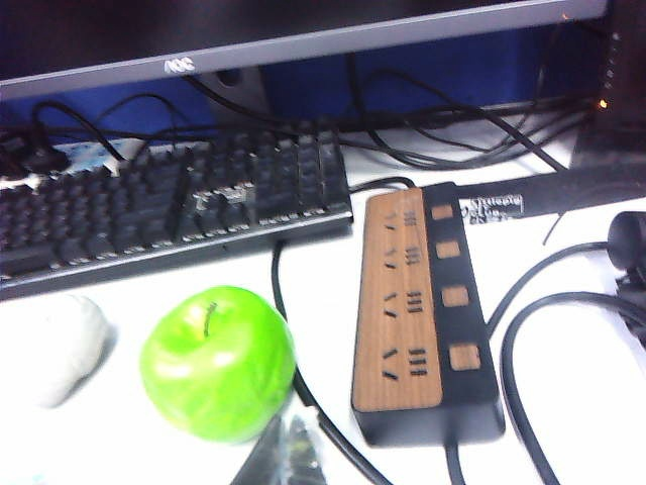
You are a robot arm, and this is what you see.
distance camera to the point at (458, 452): 23.0 cm.
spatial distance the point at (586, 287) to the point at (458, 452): 14.2 cm.
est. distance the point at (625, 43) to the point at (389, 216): 21.2 cm.
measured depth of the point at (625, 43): 33.4 cm.
